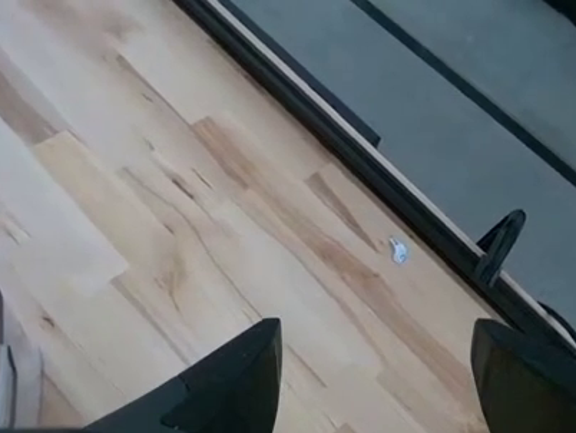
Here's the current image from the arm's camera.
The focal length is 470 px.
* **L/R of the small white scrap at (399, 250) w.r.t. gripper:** Right
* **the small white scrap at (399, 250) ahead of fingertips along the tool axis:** 33.9 cm
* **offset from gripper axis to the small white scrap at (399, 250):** Right: 4.8 cm, down: 9.7 cm
